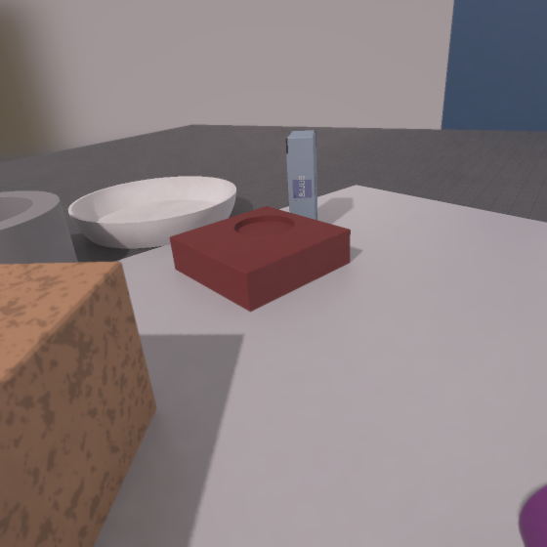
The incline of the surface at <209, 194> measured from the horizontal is 64°.
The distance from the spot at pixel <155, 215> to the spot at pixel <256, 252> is 177 millimetres.
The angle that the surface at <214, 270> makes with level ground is 90°.
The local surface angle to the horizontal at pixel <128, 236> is 68°.
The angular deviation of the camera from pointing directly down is 64°.
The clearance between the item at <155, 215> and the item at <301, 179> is 50 millimetres.
